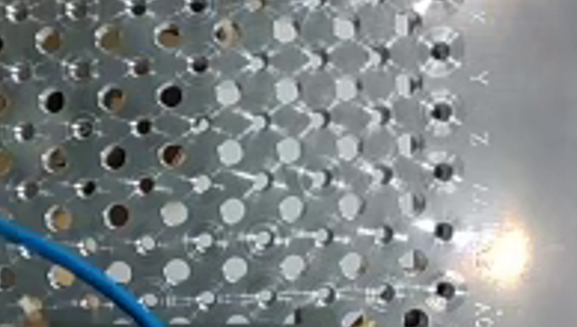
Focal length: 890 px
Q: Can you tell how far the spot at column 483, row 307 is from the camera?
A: From the viewpoint of this photo, the spot at column 483, row 307 is 310 mm away.
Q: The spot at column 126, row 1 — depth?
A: The distance between the lens and the spot at column 126, row 1 is 302 mm.
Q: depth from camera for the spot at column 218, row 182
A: Seen from the camera, the spot at column 218, row 182 lies at a depth of 303 mm.
